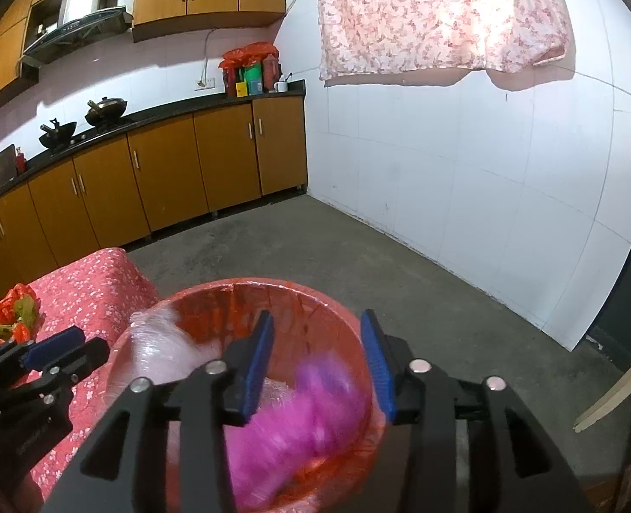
Query: Estimate the distance from the camera to the surface at (x=278, y=332). In m, please.
Result: 0.33 m
Query: Figure out whether the surface at (x=203, y=272) or the surface at (x=194, y=234) is nearer the camera.
Result: The surface at (x=203, y=272)
Query: Check which of the surface at (x=224, y=194) and the surface at (x=150, y=148) is farther from the camera.
Result: The surface at (x=224, y=194)
Query: Does the gap between the lens and the surface at (x=364, y=242) exceed 3.3 m?
Result: No
